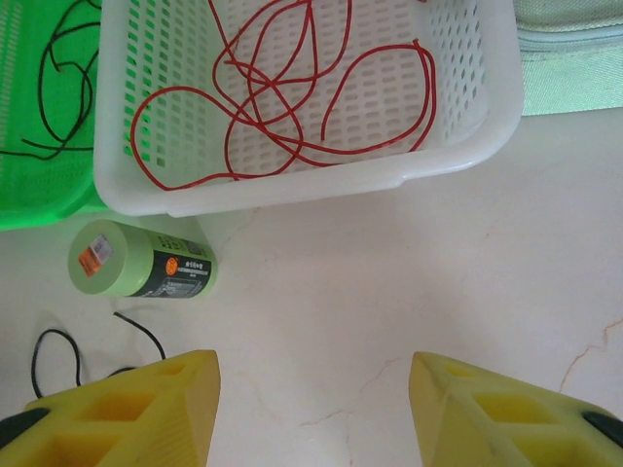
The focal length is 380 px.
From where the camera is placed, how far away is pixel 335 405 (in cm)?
28.5

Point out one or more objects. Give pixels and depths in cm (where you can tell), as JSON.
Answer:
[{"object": "red cables", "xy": [282, 107]}, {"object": "white basket", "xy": [487, 107], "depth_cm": 19.0}]

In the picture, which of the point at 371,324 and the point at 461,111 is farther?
the point at 371,324

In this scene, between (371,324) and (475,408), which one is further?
(371,324)

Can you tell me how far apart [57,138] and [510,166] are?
44.6 cm

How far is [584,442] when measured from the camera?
0.057m

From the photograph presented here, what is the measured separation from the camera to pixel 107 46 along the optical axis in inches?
10.85

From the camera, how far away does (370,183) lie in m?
0.198

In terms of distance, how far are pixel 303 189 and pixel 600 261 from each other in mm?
203

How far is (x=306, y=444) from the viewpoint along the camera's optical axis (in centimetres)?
28.6

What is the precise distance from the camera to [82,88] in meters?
0.411

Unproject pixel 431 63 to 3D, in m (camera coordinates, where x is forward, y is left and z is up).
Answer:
(0.287, -0.092, 0.128)

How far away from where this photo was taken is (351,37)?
325 millimetres

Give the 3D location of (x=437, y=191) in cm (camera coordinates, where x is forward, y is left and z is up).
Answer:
(28.8, -9.6, 3.2)

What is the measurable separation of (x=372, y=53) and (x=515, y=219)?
6.88 inches

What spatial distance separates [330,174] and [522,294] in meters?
0.162

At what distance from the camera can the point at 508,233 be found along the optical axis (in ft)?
0.880

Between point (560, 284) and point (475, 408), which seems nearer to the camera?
point (475, 408)
